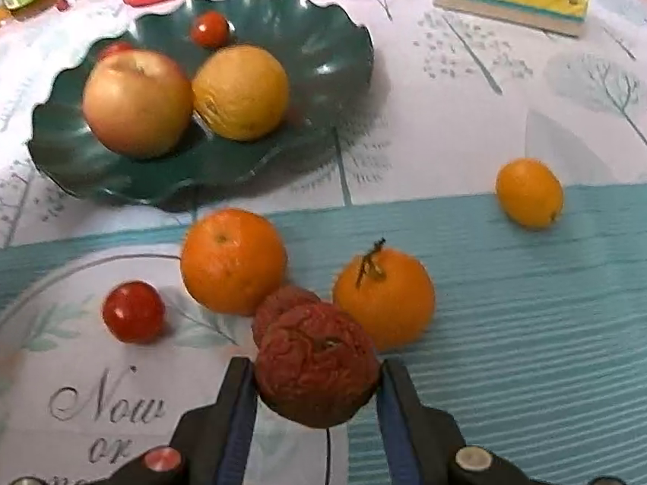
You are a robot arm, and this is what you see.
To make the tomato located at (x=134, y=310)'s bounding box enclose the red lychee as well, do you extend it on the right or left side? Return JSON.
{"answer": "right"}
To grab the red lychee from the side while staying clear of the kumquat, approach from its right or left side, camera's view? Return JSON.
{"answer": "left"}
If the gripper were directly over the kumquat but should be over the tomato located at (x=134, y=310), which way should it shift to correct the error, right or left? Return JSON.
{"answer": "left"}
